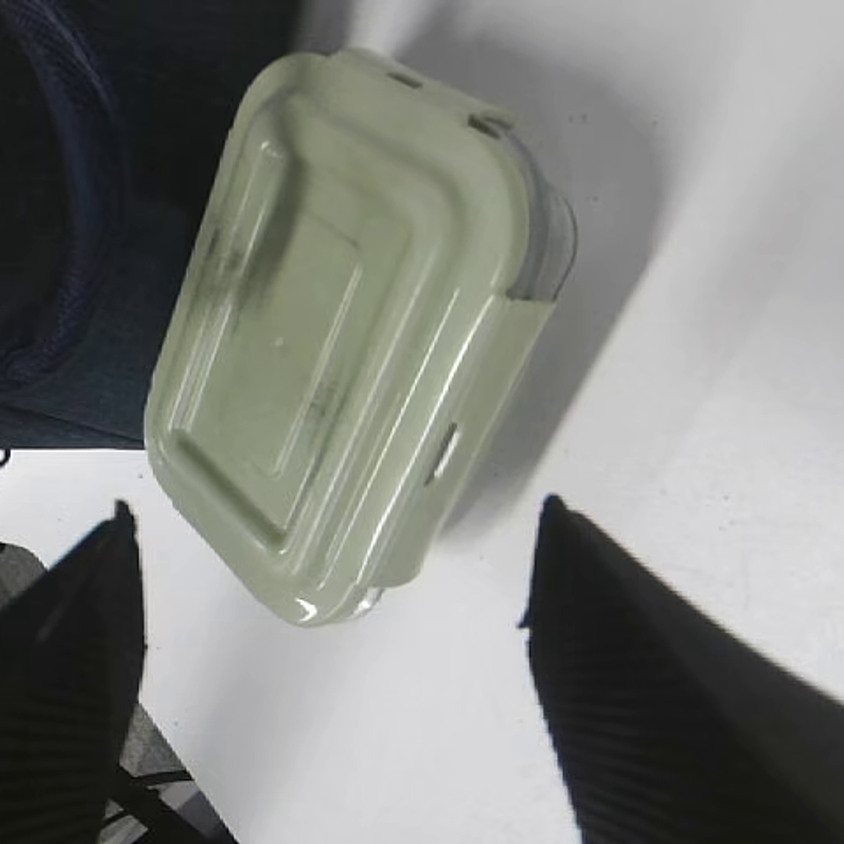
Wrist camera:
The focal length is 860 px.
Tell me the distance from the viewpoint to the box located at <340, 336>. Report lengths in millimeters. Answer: 218 mm
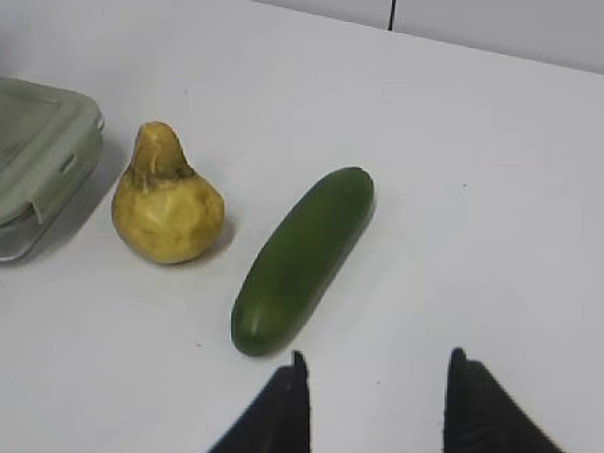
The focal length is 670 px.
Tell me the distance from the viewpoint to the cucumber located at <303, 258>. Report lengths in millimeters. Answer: 430 mm
